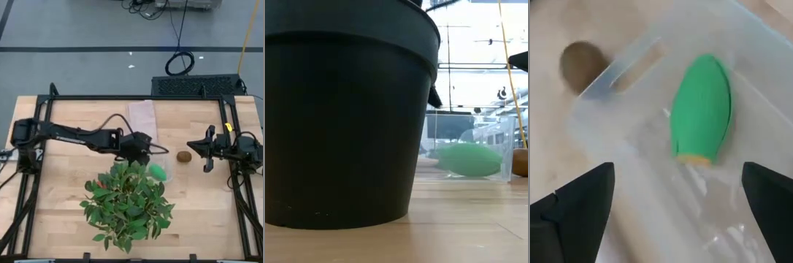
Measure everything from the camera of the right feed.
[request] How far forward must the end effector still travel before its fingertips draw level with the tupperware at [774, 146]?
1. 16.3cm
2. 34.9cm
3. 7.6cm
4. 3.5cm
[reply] 3
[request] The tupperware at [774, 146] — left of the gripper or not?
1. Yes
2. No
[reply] 2
